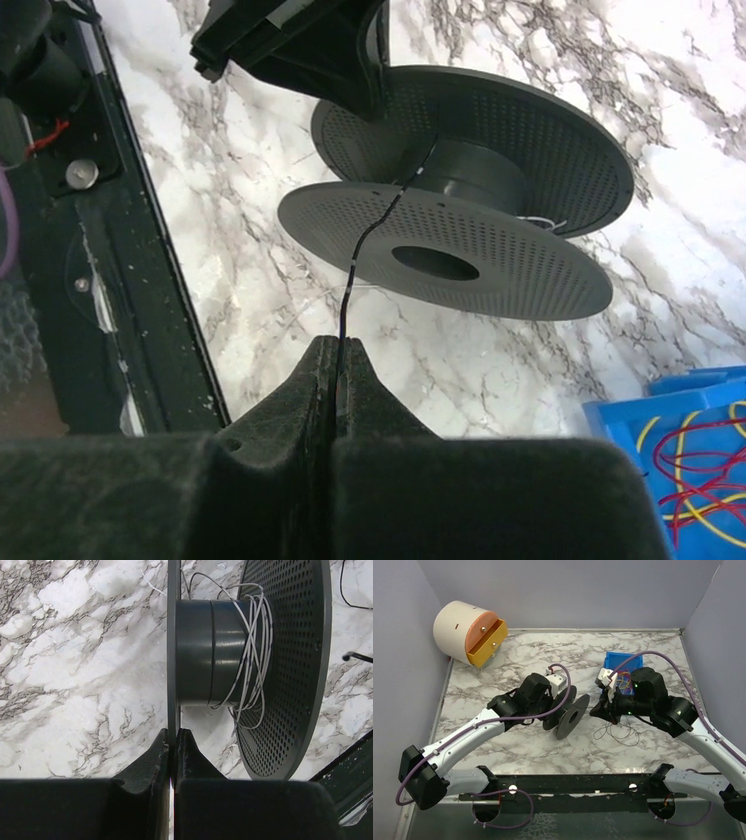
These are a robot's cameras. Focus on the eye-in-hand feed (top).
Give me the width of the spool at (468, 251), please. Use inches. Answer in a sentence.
Width-wise, the spool at (468, 251) comes in at 7.3 in.
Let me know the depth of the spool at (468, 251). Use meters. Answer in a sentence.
Relative to the camera, the spool at (468, 251) sits at a depth of 0.261 m.
